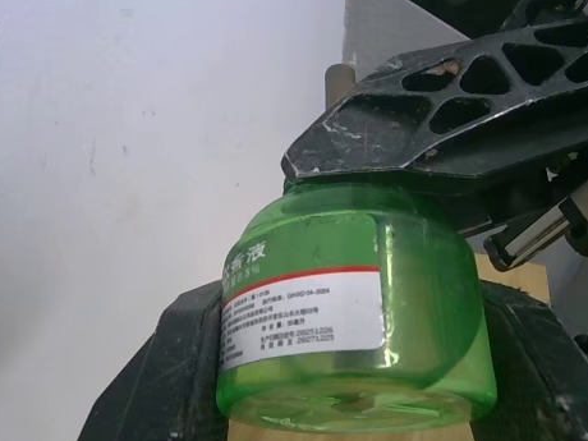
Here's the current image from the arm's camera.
- Is the surface at (111, 263) nearer the camera than the green bottle at (353, 325) is?
= No
- What is the distance between the surface at (533, 10) and the green bottle at (353, 325), measured point to point in cm? No need to be exact.
= 8
- The surface at (184, 13) is how far from the camera in cm? No need to be exact.
= 36
